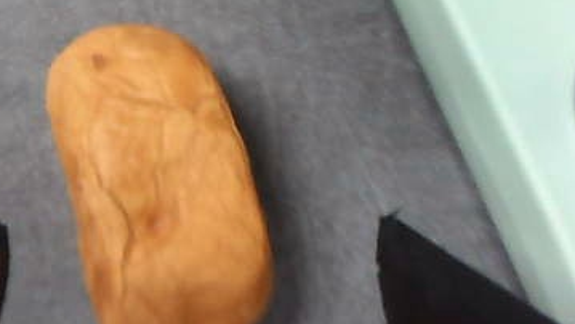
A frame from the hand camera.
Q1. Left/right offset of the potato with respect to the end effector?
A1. Left by 0.3 in

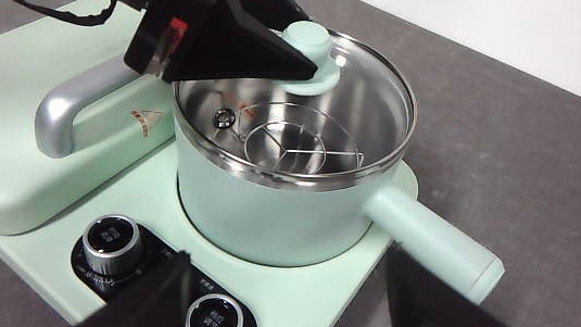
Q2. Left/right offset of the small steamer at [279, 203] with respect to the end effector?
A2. Left by 0.2 in

